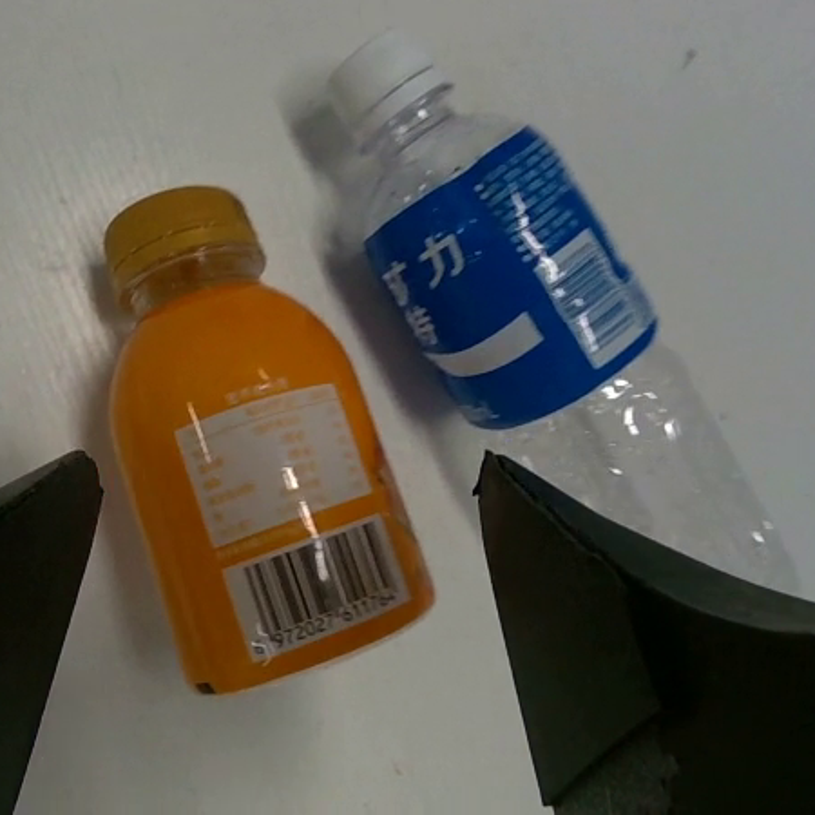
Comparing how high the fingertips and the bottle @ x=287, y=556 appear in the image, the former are higher.
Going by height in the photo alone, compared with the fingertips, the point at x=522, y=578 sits lower.
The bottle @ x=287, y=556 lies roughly 2 cm from the fingertips.
